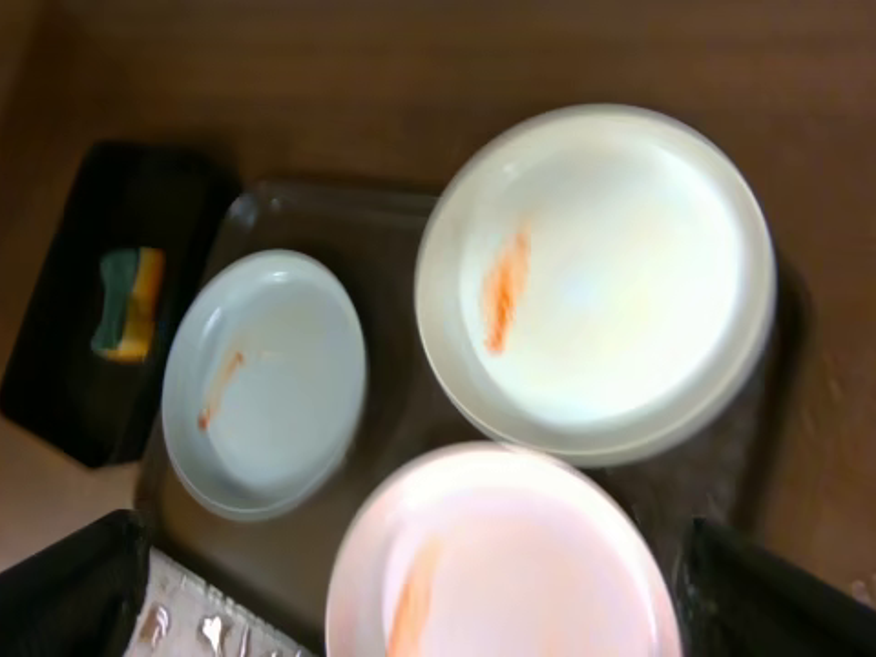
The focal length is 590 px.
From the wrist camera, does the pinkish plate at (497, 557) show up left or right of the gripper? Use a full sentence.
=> Relative to the end effector, the pinkish plate at (497, 557) falls on the right.
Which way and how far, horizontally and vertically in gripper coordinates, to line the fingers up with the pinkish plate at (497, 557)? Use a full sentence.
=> To line the gripper up with the pinkish plate at (497, 557) in its own frame, it should move 48 millimeters to the right and 185 millimeters down.
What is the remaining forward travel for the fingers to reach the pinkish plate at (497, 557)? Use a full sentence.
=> Along the gripper's pointing direction, the pinkish plate at (497, 557) lies ahead of the fingertips by 177 millimeters.
